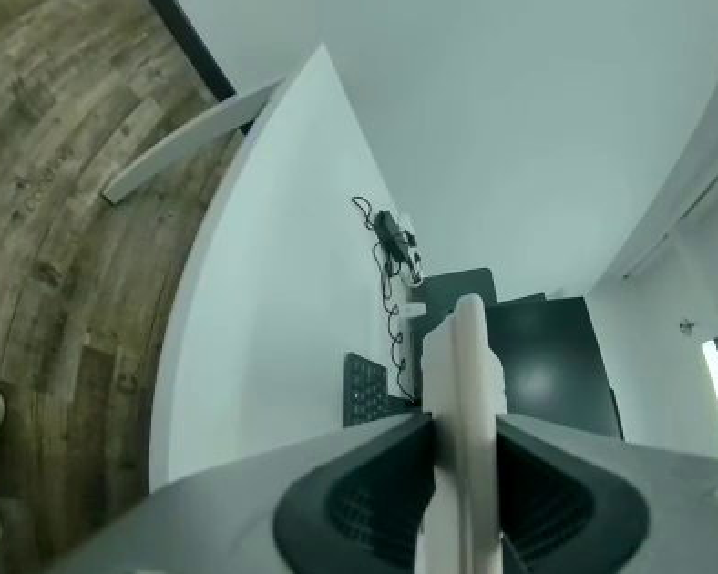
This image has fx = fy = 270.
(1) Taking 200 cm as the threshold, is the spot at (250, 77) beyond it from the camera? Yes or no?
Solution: no
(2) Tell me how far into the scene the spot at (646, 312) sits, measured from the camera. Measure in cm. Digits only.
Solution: 198.6
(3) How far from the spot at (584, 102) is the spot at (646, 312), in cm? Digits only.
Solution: 280.0
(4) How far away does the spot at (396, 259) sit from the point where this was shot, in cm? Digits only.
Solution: 63.9
